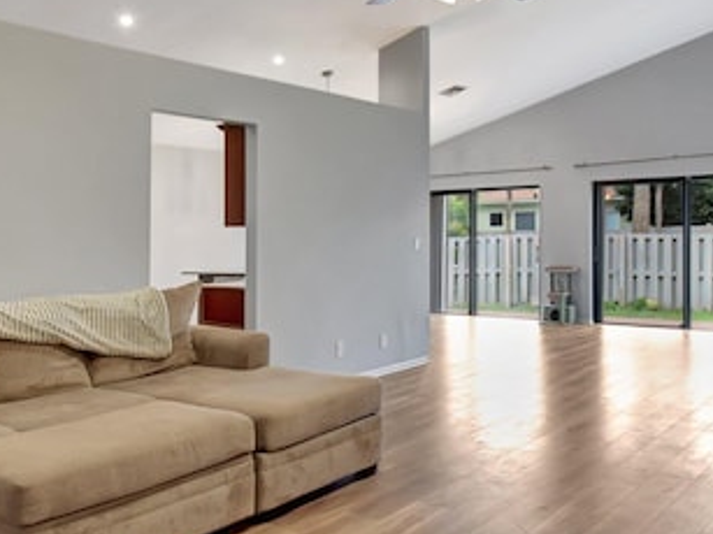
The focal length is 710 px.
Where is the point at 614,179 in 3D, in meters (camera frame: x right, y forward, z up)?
(3.32, 8.81, 1.13)

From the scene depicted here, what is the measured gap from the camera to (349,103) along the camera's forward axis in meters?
5.78

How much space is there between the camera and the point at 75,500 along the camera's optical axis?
2.50 metres

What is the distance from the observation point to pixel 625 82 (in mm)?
8564

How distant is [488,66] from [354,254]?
3.06 metres

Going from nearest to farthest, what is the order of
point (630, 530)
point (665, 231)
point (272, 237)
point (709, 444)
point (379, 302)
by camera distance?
point (630, 530) < point (709, 444) < point (272, 237) < point (379, 302) < point (665, 231)

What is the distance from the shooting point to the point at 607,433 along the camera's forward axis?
4.28m

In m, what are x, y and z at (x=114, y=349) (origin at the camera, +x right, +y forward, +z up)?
(-1.20, 3.76, -0.40)

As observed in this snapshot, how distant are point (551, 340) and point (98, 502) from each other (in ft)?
20.2

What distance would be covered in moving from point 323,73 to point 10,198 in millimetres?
3908

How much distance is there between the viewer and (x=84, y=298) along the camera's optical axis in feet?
12.5

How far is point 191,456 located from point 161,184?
6945 millimetres

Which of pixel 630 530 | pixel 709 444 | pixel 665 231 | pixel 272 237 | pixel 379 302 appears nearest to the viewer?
pixel 630 530

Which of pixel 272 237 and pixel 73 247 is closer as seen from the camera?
pixel 73 247

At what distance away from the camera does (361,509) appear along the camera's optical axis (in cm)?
323

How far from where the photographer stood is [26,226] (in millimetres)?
3904

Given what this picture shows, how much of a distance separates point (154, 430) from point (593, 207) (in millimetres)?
7457

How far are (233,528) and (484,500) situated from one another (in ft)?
3.58

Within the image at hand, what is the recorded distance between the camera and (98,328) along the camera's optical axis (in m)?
3.73

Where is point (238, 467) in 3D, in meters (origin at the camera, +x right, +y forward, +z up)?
(-0.47, 3.04, -0.81)

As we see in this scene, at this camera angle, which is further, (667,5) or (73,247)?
(667,5)

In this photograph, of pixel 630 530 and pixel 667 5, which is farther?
pixel 667 5

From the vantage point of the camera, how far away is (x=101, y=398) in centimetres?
342
